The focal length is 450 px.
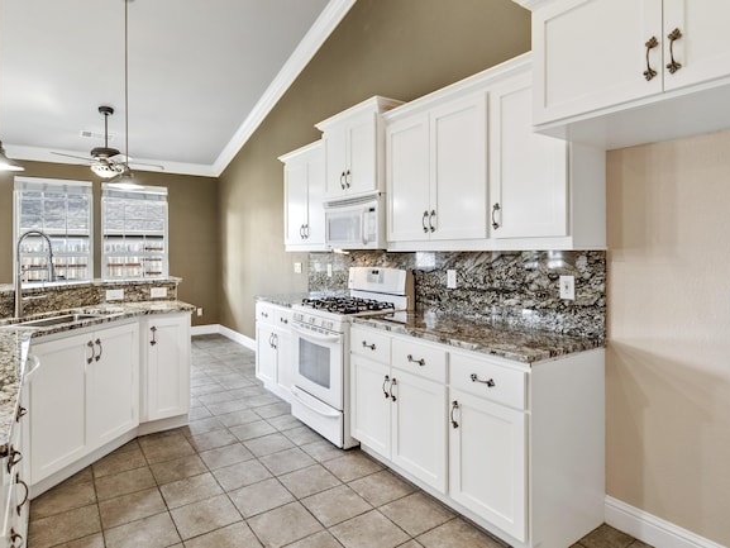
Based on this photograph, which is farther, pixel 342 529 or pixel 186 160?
pixel 186 160

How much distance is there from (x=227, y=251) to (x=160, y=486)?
4849 mm

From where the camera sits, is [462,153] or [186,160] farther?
[186,160]

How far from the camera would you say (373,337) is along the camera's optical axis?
2.83m

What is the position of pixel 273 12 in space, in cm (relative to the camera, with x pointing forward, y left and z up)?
(419, 85, 245)

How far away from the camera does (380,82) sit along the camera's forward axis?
3916 millimetres

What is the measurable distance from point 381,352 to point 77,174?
225 inches

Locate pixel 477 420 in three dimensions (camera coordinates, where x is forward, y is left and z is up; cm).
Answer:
(217, -53, -70)

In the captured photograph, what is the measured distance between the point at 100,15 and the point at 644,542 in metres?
5.28

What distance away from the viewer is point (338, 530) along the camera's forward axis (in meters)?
2.24

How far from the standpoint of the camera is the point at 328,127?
373 centimetres

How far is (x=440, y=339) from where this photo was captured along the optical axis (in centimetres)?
232

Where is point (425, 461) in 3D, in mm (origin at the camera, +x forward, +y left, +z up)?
(2468, -329, -1020)

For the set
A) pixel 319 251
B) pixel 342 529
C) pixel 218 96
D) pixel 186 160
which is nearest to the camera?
pixel 342 529

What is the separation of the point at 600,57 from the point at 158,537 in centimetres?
288

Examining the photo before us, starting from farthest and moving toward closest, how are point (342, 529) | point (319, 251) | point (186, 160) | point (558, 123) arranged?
point (186, 160) → point (319, 251) → point (342, 529) → point (558, 123)

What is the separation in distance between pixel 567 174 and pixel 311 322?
2015mm

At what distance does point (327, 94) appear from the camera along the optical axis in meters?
4.61

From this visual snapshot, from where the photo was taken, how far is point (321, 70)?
15.3 ft

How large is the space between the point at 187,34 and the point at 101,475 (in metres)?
3.84

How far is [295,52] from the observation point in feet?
15.9

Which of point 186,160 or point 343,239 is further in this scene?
point 186,160

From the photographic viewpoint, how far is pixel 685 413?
206cm
